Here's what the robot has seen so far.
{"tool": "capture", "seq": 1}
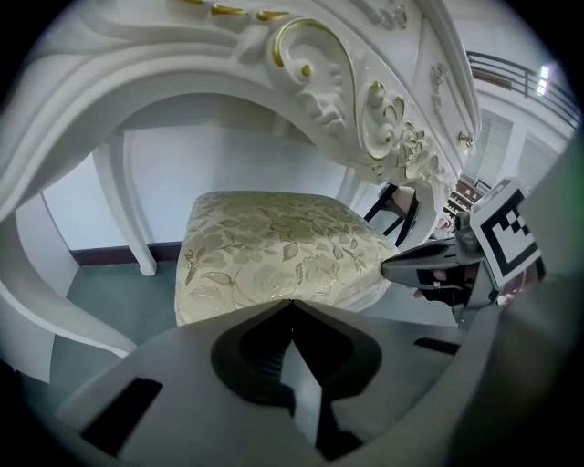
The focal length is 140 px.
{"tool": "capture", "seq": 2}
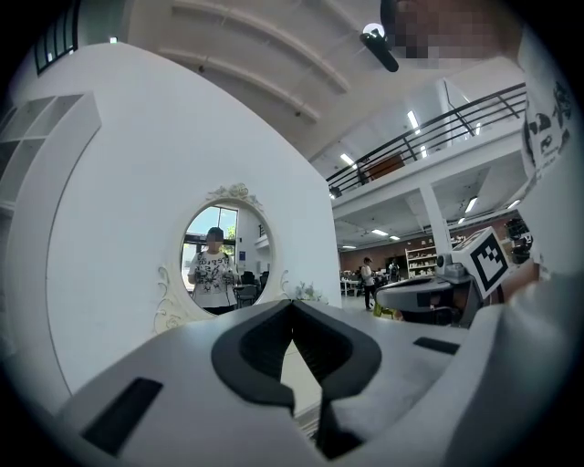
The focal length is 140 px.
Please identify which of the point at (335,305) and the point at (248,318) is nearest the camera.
Weighing the point at (335,305) against the point at (248,318) for camera distance, the nearer is the point at (248,318).
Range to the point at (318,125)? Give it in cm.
From the viewpoint of this photo, the point at (318,125) is 400.5 centimeters away.
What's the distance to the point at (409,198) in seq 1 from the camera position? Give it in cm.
The camera is separated from the point at (409,198) in seq 1 by 46.6 centimeters.
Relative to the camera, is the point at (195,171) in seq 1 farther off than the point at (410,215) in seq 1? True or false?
False.
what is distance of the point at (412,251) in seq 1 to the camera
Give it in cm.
The camera is separated from the point at (412,251) in seq 1 by 15.1 centimeters.
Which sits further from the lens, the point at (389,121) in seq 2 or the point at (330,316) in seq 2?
Of the point at (330,316) in seq 2 and the point at (389,121) in seq 2, the more distant from the viewpoint is the point at (389,121) in seq 2.
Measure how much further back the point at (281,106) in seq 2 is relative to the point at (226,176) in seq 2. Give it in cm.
The depth of the point at (281,106) in seq 2 minus the depth of the point at (226,176) in seq 2 comes out to 275.2 centimeters.
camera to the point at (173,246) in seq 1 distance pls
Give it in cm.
The distance between the lens and the point at (173,246) in seq 1 is 47.2 centimeters.
